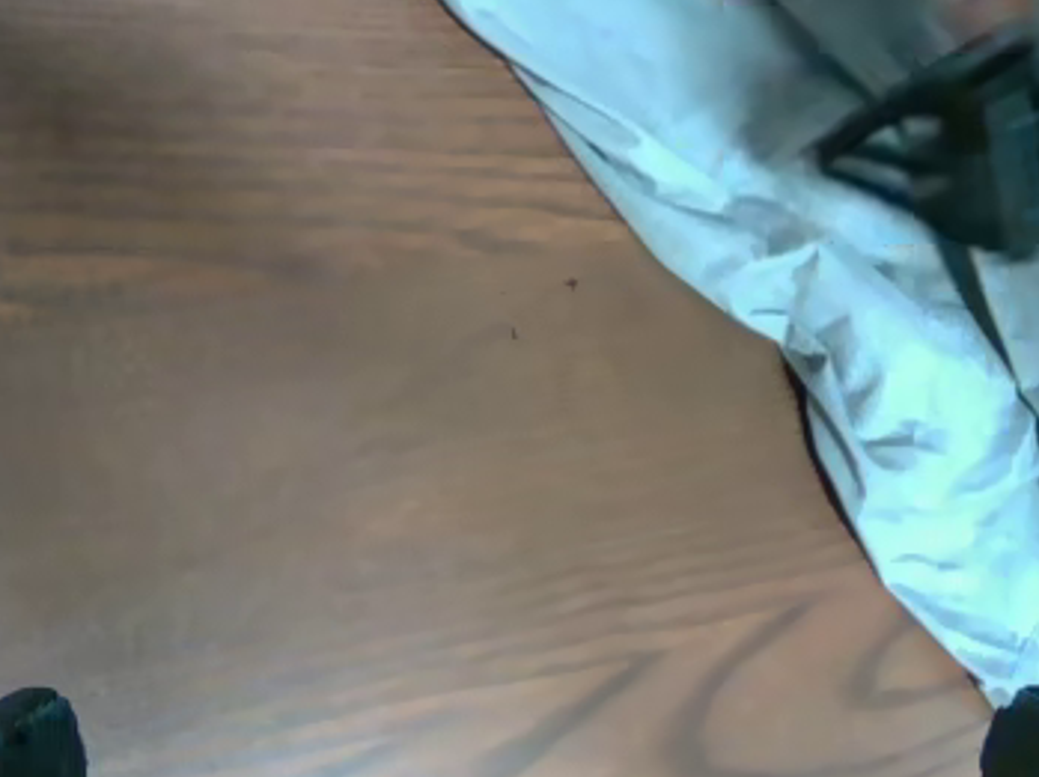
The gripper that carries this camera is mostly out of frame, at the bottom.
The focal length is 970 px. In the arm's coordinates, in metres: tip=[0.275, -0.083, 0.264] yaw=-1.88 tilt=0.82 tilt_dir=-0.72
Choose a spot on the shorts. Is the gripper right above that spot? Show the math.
Shorts: pixel (921, 370)
Where the gripper would land: (229, 692)
Offset right in the picture ≈ 0.294 m
Offset up in the picture ≈ 0.147 m
Picture right, in the arm's axes = (cos(yaw), sin(yaw)) = (cos(-1.88), sin(-1.88)) = (-0.304, -0.953)
Picture up, in the arm's axes = (-sin(yaw), cos(yaw)) = (0.953, -0.304)
Move = offset right × picture right + offset up × picture up = 0.294 × (-0.304, -0.953) + 0.147 × (0.953, -0.304) = (0.051, -0.325) m
Target = tip + move = (0.275, -0.083) + (0.051, -0.325) = (0.326, -0.408) m
Distance to move = √(0.051² + (-0.325)²) = 0.329 m
Lined up (within 0.02 m)? 0.329 ≥ 0.02, so no
